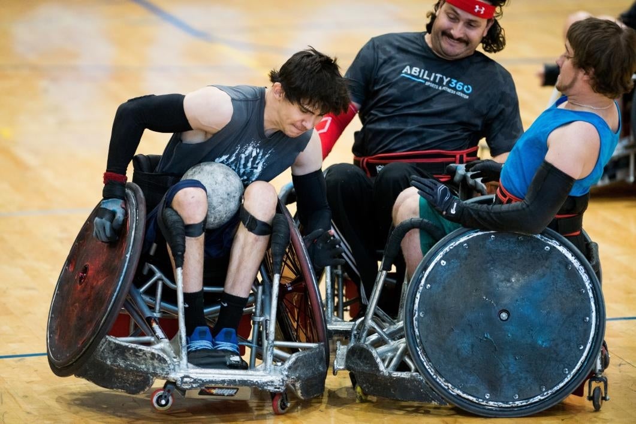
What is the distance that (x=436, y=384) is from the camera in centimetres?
681

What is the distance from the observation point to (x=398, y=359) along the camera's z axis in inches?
277

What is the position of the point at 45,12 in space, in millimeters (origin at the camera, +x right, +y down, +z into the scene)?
(-3068, -2249, 24062)

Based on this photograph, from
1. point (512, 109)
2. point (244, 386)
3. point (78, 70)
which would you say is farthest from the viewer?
point (78, 70)

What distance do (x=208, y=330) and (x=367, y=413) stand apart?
64cm

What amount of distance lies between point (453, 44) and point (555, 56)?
448 inches

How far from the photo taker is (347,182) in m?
8.28

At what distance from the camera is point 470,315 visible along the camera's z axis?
6.80 meters

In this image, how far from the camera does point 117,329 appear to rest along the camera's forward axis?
25.2 feet

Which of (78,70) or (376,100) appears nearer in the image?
(376,100)

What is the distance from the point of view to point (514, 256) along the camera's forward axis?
6793 mm

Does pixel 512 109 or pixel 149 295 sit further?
pixel 512 109

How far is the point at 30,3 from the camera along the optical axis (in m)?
25.0

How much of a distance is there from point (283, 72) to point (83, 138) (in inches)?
325

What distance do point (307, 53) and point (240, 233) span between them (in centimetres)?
63

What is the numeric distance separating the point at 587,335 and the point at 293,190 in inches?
70.6

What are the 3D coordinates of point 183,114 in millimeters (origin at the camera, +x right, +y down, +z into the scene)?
(-436, -316, 6949)

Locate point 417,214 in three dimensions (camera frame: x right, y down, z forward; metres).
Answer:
(0.35, 0.01, 7.45)

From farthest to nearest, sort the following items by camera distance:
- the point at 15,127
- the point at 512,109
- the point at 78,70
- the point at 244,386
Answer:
the point at 78,70
the point at 15,127
the point at 512,109
the point at 244,386

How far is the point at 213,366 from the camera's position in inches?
265

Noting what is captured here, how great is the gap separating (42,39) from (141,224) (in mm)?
14673

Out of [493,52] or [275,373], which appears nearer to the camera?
[275,373]

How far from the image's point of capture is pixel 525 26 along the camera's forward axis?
919 inches
